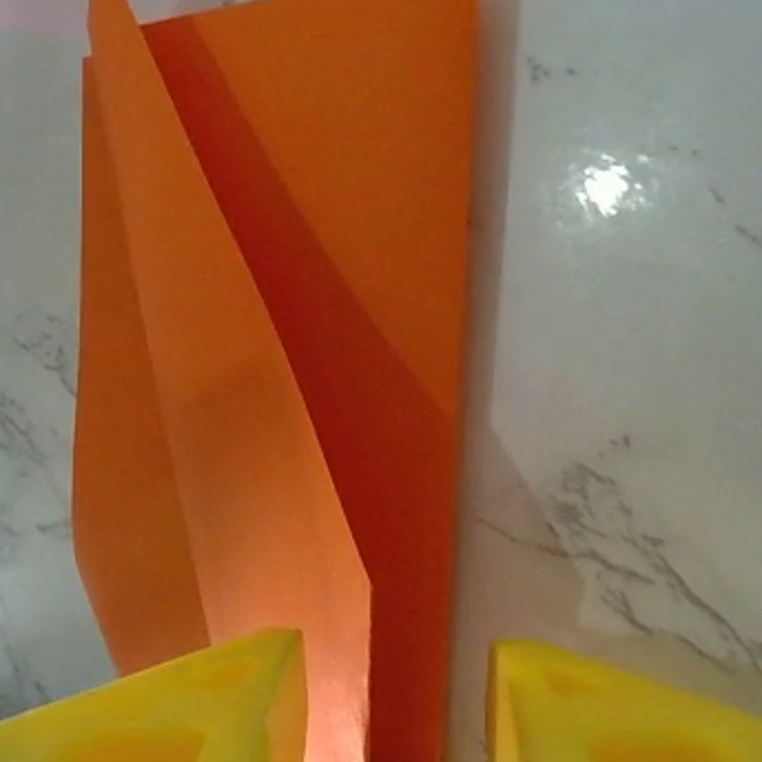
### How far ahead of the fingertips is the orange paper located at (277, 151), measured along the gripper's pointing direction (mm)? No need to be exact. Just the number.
53

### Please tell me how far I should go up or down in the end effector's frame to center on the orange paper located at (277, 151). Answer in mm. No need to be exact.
up: 45

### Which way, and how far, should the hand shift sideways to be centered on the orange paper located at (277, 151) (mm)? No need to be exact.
left: 17

